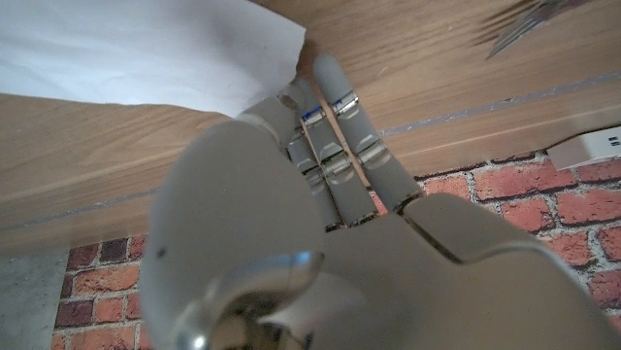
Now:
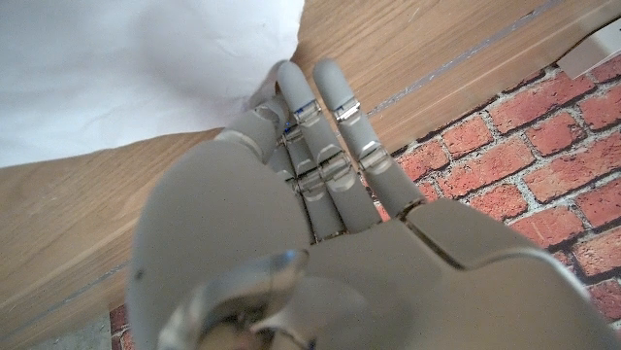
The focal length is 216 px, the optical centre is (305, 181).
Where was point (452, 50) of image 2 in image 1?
[430, 110]
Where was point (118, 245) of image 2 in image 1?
[82, 189]
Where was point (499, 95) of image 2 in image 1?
[487, 163]
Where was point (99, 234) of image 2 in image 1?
[62, 174]
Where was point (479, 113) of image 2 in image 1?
[465, 173]
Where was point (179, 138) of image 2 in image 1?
[147, 112]
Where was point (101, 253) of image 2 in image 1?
[63, 191]
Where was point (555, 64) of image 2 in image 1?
[545, 151]
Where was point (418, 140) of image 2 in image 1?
hidden
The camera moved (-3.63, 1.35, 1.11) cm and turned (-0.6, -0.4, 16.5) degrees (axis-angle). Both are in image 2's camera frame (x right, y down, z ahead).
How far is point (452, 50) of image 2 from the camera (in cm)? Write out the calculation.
Match in image 1: (430, 110)
Lens distortion: small, but non-square pixels can throw off triangulation
Depth by eye ≈ 20.5 cm
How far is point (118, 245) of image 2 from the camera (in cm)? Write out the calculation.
Match in image 1: (82, 189)
Lens distortion: small
Corrected for the turn = (82, 189) rotated by (0.6, 0.4, -16.5) degrees = (96, 249)
Shift in x = 96 - 118 = -22 px
Pixels from centre = 96 - 305 = -209 px
Depth = (focal length × move right - pixels from centre × move ahead) / shift = (216 × (-3.63) - (-209) × 1.11) / (-22) = (-784.08 - (-231.99)) / (-22) = -552.09 / (-22) = 25.1 cm
